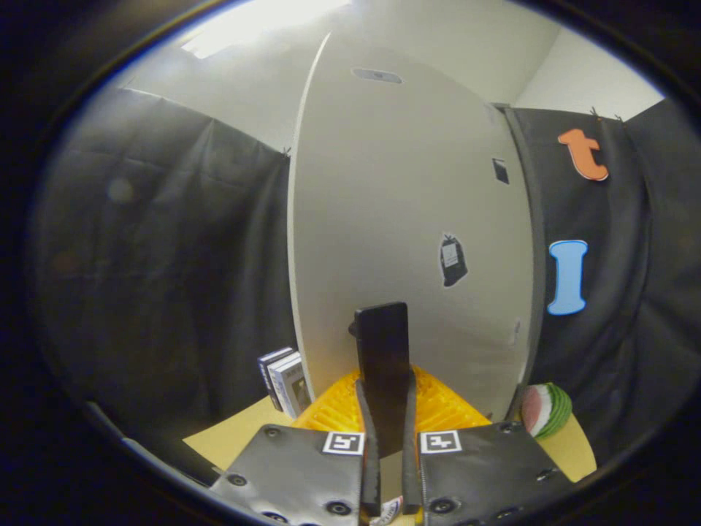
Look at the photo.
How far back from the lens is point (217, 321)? Somewhere near 30.8 in.
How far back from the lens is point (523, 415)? Somewhere near 17.8 in.
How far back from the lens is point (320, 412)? Somewhere near 3.5 in.
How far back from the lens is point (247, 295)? Somewhere near 35.5 in.
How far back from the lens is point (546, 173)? Somewhere near 23.4 in.
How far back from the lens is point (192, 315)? Somewhere near 27.5 in.
